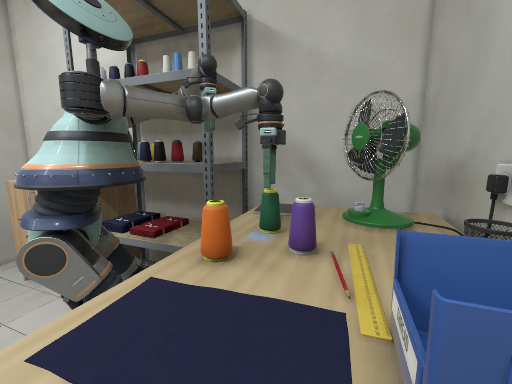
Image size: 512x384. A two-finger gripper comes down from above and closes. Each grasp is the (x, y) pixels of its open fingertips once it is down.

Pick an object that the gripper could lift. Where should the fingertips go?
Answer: [[330, 271], [346, 272]]

